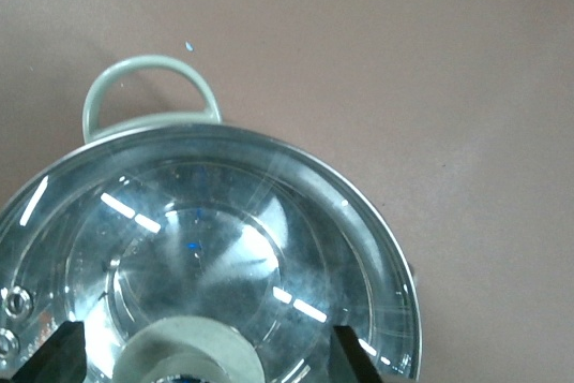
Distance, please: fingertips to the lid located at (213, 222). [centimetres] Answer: 14.8 cm
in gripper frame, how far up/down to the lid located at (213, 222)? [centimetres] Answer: up: 2.6 cm
